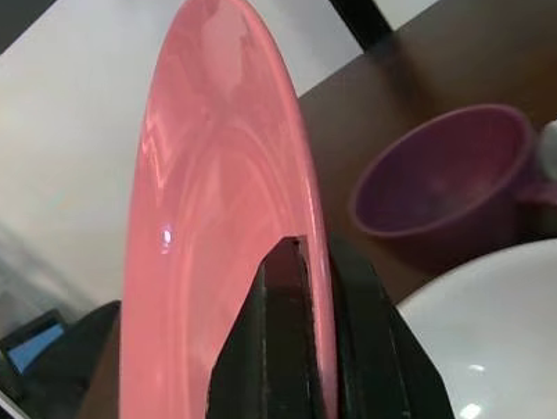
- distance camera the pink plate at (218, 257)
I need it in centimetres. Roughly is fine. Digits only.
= 18
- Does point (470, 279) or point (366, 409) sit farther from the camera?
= point (470, 279)
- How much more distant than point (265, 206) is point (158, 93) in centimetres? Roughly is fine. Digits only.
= 5
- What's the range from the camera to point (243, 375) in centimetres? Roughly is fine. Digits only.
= 7
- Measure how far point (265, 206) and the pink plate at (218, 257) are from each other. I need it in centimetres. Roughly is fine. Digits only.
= 4
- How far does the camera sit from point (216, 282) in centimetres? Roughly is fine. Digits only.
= 18
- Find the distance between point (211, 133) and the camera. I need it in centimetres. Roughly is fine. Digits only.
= 18
